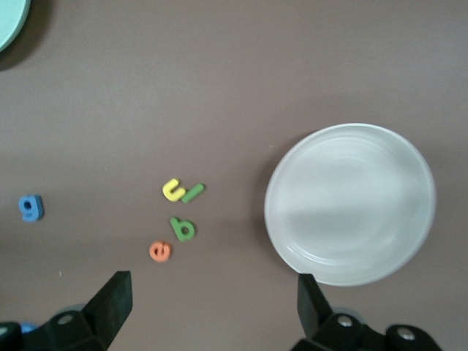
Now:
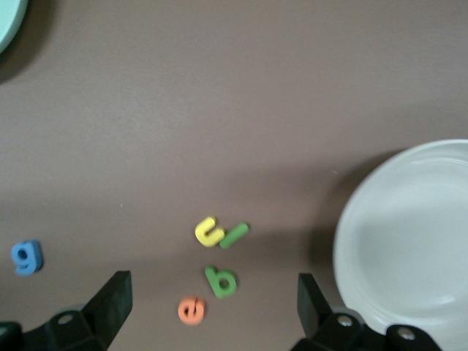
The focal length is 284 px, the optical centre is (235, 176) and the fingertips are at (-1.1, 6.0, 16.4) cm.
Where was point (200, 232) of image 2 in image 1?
[167, 190]
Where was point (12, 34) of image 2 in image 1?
[18, 31]
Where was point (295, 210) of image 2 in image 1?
[240, 175]
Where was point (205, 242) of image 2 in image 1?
[171, 198]
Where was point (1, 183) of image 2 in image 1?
[10, 148]
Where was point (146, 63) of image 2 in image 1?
[125, 57]
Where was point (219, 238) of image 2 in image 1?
[181, 195]
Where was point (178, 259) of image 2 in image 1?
[149, 211]
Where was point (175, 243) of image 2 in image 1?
[147, 198]
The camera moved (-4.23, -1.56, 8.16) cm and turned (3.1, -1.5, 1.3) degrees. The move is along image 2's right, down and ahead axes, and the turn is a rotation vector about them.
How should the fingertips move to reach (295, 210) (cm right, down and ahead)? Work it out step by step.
Same point in image 1: (240, 175)
Lens distortion: small
Corrected for the turn = (240, 175) rotated by (-3.1, 1.5, -1.3) degrees = (248, 190)
Shift in x = 248 - 295 = -47 px
Pixels from centre = 248 - 235 = 13 px
Depth = (focal length × move right - pixels from centre × move ahead) / shift = (284 × (-4.23) - 13 × 8.16) / (-47) = (-1201.32 - 106.08) / (-47) = -1307.4 / (-47) = 27.8 cm
Right of the camera = (x - centre x) × depth / focal length = (295 - 235) × 27.8 / 284 = 5.9 cm
Down from the camera = (y - centre y) × depth / focal length = (210 - 176) × 27.8 / 284 = 3.3 cm
From the fingertips = (right, down, depth) - fingertips = (5.9, 3.3, 27.8) - (-1.1, 6.0, 16.4) = (7.0, -2.7, 11.4) cm
Would closing now pinch that exact spot? no
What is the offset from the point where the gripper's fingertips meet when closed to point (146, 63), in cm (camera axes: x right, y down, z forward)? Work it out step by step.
Same point in image 1: (125, 57)
Lens distortion: small, but the point shifts too little to triangulate reliably
Depth ≈ 26.2 cm
Right of the camera = (x - centre x) × depth / focal length = (146 - 235) × 26.2 / 284 = -8.2 cm
Down from the camera = (y - centre y) × depth / focal length = (63 - 176) × 26.2 / 284 = -10.4 cm
From the fingertips = (right, down, depth) - fingertips = (-8.2, -10.4, 26.2) - (-1.1, 6.0, 16.4) = (-7.1, -16.4, 9.8) cm
Would closing now pinch that exact spot? no
